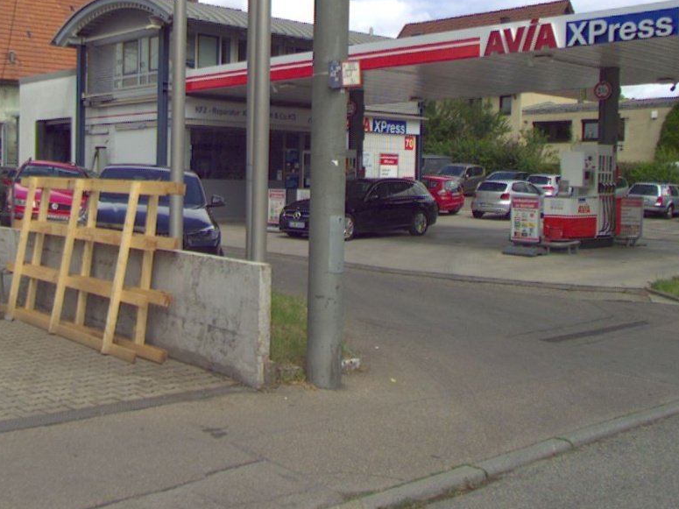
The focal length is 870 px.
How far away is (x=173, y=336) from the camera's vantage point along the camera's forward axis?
24.9 ft

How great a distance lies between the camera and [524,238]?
19.1 meters

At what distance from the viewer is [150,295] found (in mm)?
7502

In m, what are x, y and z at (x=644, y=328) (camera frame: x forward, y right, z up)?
(11.30, 3.50, -0.81)

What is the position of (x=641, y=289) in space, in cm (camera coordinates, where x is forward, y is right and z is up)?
(1390, 428, -47)

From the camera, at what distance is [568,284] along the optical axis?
14355mm

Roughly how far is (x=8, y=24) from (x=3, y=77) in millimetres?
3857

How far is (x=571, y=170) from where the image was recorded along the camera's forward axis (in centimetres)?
2005

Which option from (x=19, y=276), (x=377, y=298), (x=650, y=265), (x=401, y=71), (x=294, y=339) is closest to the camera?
(x=294, y=339)

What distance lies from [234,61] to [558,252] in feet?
41.4

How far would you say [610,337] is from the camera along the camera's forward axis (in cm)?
1062

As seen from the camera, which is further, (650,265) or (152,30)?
(152,30)

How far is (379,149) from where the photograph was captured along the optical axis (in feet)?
107

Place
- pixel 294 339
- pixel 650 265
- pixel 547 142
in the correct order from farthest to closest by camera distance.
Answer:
pixel 547 142, pixel 650 265, pixel 294 339

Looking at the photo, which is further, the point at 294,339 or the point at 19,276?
the point at 19,276

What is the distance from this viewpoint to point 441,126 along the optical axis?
170ft

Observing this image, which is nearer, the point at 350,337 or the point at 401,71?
the point at 350,337

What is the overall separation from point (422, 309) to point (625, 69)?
39.2ft

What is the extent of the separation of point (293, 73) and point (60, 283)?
14896 mm

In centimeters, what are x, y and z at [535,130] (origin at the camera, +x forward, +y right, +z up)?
(5381, 1111, 702)

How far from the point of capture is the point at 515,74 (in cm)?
2277

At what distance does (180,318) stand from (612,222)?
1517cm

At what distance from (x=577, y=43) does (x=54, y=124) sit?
2108 cm
